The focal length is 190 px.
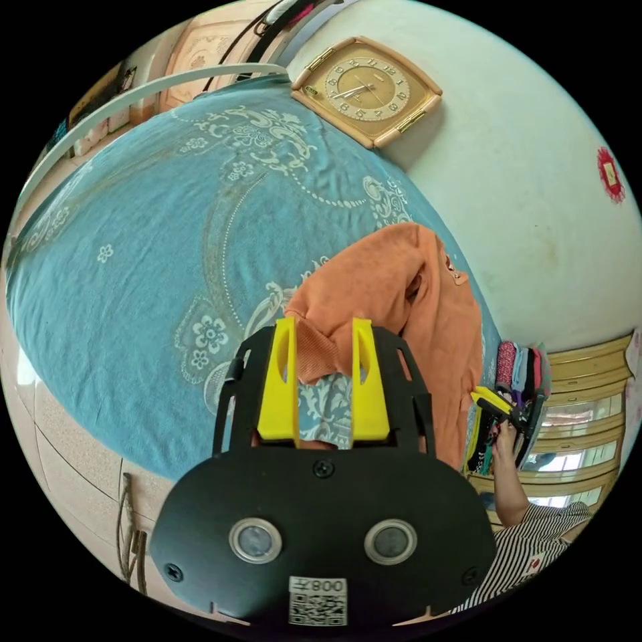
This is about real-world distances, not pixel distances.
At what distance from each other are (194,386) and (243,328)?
9.2 cm

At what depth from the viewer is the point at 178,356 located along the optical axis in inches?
6.81

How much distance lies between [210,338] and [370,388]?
0.193 m

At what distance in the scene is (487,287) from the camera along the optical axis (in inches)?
33.74

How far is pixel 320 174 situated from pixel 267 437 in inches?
18.10

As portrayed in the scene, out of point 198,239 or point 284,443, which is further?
point 198,239

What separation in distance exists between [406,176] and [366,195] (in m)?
0.390

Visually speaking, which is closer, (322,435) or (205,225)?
(205,225)

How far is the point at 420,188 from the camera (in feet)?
2.012

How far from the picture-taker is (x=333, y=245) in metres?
0.317

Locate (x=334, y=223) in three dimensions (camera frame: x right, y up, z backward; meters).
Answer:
(0.020, 0.195, -0.326)

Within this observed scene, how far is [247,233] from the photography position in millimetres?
236

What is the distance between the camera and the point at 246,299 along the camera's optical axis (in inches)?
8.91

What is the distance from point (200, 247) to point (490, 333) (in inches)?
56.44

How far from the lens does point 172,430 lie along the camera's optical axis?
0.498 ft

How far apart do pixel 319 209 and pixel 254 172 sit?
0.139 metres

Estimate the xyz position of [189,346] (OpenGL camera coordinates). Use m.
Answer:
(-0.152, -0.022, -0.181)

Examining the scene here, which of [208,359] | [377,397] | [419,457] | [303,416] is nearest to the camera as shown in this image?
[419,457]

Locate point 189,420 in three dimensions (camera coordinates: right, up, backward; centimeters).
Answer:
(-15.2, -10.6, -16.6)

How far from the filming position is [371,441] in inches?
2.41

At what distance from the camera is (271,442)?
61 mm

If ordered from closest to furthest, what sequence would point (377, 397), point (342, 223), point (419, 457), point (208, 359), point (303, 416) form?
point (419, 457) < point (377, 397) < point (208, 359) < point (303, 416) < point (342, 223)

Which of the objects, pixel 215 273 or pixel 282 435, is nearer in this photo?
pixel 282 435
